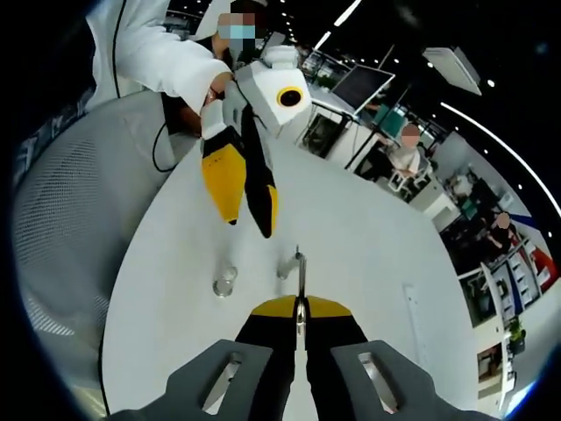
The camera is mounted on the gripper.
- sensor-to-spot at pixel [373, 195] distance (m): 0.633
- closer: the spot at pixel [436, 133] or the spot at pixel [432, 284]: spot at pixel [432, 284]
- viewer distance to the spot at pixel [252, 76] (m): 0.135
- farther item, the spot at pixel [179, 237] vs the spot at pixel [362, 145]: spot at pixel [362, 145]
- the spot at pixel [252, 76] to the spot at pixel [362, 145] dist (m): 2.113
- viewer distance to the spot at pixel [308, 154] (m): 0.598
